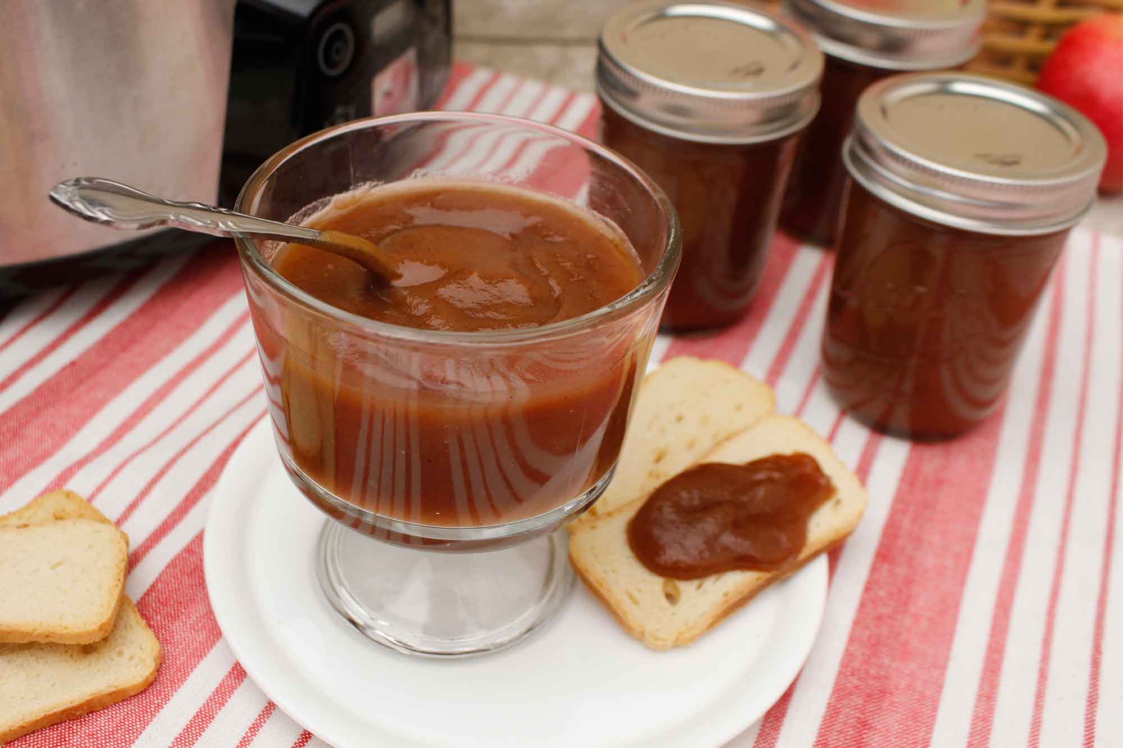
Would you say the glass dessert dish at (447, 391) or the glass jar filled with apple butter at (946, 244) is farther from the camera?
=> The glass jar filled with apple butter.
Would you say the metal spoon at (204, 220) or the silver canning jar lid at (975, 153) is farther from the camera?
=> The silver canning jar lid.
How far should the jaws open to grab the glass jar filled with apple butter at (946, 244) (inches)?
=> 2.4 inches.
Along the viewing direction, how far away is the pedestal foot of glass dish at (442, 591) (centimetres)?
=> 42.5 centimetres.
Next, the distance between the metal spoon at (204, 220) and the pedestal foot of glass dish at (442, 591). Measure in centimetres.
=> 11.9 centimetres.
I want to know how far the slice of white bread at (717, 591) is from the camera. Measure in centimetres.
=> 42.2 centimetres.
